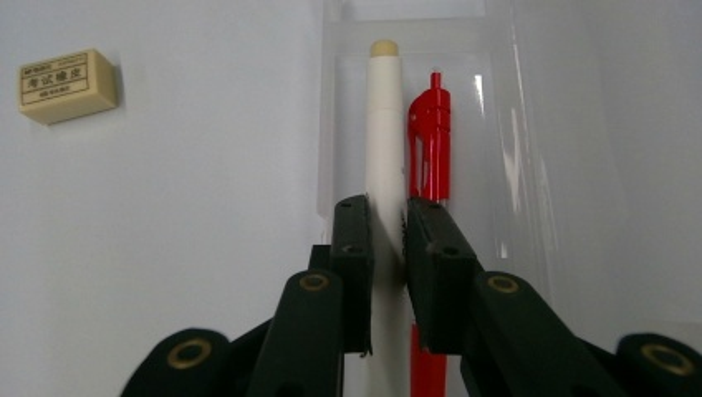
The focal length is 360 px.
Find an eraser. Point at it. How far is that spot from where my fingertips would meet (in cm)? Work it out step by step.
Where the fingertips would meet: pixel (378, 219), depth ≈ 11.2 cm
Eraser: pixel (67, 85), depth ≈ 14.5 cm
Forward = object depth - fingertip depth = 14.5 - 11.2 = 3.3 cm
Right of the fingertips ≈ -12.4 cm
Down from the fingertips ≈ -5.3 cm
Total distance = √(forward² + right² + down²) = √(3.3² + (-12.4)² + (-5.3)²) = 13.9 cm
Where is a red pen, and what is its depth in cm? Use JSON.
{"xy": [429, 139], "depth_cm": 13.2}
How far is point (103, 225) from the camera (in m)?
0.14
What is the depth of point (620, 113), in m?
0.14
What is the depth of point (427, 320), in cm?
7.3
